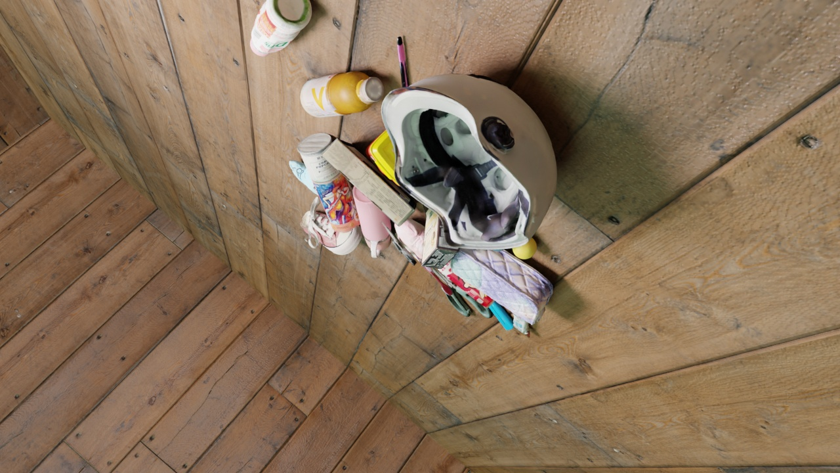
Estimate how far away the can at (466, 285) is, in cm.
121.8
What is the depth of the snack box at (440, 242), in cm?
109.3
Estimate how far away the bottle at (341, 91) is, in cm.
99.2
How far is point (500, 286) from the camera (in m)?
1.07
